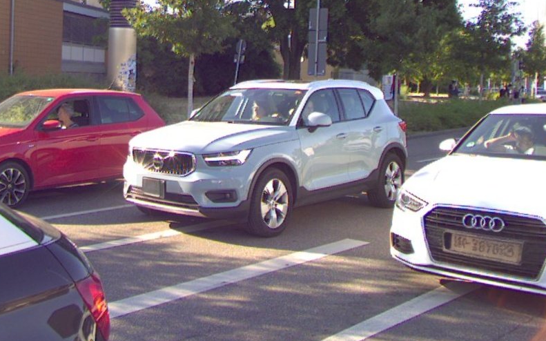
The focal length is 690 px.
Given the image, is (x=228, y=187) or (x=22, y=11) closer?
(x=228, y=187)

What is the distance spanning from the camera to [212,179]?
22.8ft

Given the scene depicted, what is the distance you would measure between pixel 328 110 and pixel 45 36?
23933 mm

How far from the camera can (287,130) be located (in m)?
7.61

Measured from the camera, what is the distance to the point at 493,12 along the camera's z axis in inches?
1357

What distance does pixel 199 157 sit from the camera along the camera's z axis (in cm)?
696

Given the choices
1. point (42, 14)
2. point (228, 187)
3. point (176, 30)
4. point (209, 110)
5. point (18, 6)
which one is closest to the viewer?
point (228, 187)

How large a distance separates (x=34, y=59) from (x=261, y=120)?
77.7ft

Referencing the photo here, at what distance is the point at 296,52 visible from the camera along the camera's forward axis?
1506 inches

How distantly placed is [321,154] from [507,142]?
1.83 meters

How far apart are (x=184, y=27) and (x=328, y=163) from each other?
7.92 meters

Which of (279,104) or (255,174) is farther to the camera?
(279,104)

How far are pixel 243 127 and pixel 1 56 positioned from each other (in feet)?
71.2

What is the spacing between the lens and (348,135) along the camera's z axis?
8501 mm

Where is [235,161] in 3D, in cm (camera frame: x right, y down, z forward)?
(-38, -8, 702)

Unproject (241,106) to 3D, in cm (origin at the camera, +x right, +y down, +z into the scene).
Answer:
(-42, -83, 942)

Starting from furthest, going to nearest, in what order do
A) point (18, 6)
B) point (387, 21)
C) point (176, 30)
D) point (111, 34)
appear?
point (18, 6) → point (387, 21) → point (111, 34) → point (176, 30)

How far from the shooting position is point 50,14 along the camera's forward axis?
97.9 ft

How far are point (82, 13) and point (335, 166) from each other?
1113 inches

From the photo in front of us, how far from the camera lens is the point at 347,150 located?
8517mm

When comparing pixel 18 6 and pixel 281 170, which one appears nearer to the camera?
pixel 281 170

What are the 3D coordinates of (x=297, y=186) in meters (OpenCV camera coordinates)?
(0.25, 0.17, 7.76)

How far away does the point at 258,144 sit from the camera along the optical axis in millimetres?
7166
